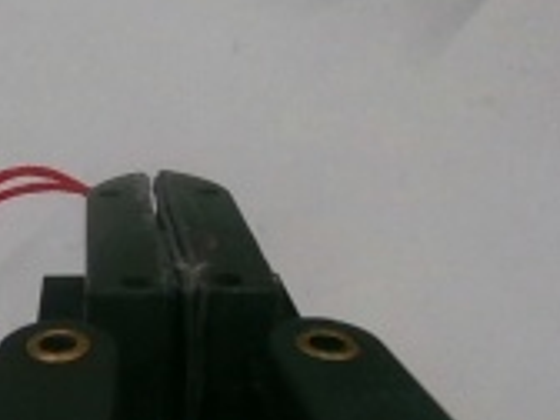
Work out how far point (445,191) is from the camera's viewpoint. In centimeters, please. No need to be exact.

19

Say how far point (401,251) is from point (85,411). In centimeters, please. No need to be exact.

12

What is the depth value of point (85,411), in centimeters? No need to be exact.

6

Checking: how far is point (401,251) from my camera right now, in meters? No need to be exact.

0.18

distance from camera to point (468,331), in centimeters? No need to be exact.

17

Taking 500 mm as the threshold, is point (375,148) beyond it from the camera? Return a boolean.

False

